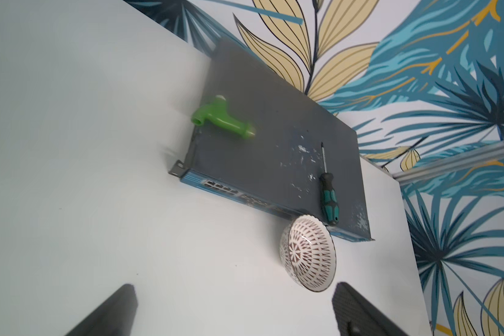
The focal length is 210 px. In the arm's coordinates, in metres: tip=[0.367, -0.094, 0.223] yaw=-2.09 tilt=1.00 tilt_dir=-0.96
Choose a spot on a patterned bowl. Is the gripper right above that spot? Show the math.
Patterned bowl: at (306, 245)
Where the gripper would land: (142, 277)
Error right in the image ≈ 0.282 m
Error up in the image ≈ 0.046 m
Image right, in the arm's axes = (cos(yaw), sin(yaw)) = (cos(-2.09), sin(-2.09)) = (-0.496, -0.868)
Image up, in the arm's axes = (-sin(yaw), cos(yaw)) = (0.868, -0.496)
Move = error right × image right + error up × image up = 0.282 × (-0.496, -0.868) + 0.046 × (0.868, -0.496) = (-0.100, -0.268) m
Goal = tip + move = (0.367, -0.094) + (-0.100, -0.268) = (0.267, -0.362) m
Distance to move = √((-0.100)² + (-0.268)²) = 0.286 m
Lined up (within 0.02 m)? 0.286 ≥ 0.02, so no
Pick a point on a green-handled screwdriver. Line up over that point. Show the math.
Green-handled screwdriver: at (330, 209)
Where the gripper would land: (142, 277)
Error right in the image ≈ 0.302 m
Error up in the image ≈ 0.102 m
Image right, in the arm's axes = (cos(yaw), sin(yaw)) = (cos(-2.09), sin(-2.09)) = (-0.496, -0.868)
Image up, in the arm's axes = (-sin(yaw), cos(yaw)) = (0.868, -0.496)
Move = error right × image right + error up × image up = 0.302 × (-0.496, -0.868) + 0.102 × (0.868, -0.496) = (-0.061, -0.313) m
Goal = tip + move = (0.367, -0.094) + (-0.061, -0.313) = (0.306, -0.407) m
Distance to move = √((-0.061)² + (-0.313)²) = 0.319 m
Lined up to begin with (within 0.02 m)? 0.319 ≥ 0.02, so no
